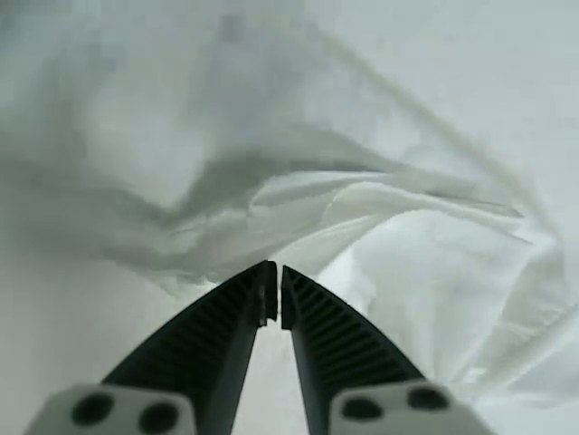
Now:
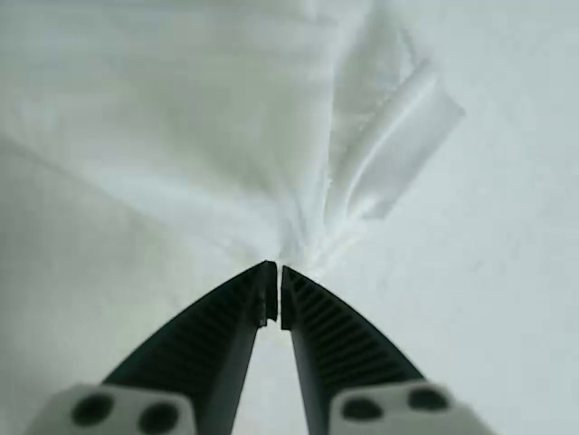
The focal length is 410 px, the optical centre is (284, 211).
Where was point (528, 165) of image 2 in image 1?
out of view
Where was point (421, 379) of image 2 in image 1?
on the gripper
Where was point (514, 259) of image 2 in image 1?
out of view
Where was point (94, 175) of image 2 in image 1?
hidden
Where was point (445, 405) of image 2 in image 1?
on the gripper
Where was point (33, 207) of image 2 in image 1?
hidden
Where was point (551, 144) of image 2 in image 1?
out of view
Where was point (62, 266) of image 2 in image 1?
hidden
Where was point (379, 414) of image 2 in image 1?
on the gripper
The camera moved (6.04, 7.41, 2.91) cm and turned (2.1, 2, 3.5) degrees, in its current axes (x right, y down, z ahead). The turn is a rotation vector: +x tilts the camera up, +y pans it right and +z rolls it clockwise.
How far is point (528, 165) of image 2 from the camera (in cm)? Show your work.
Same point in image 1: out of view, so can't triangulate
Depth ≈ 17.5 cm
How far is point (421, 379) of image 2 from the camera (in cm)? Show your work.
Same point in image 1: it moves with the camera, so can't triangulate
Depth ≈ 8.3 cm
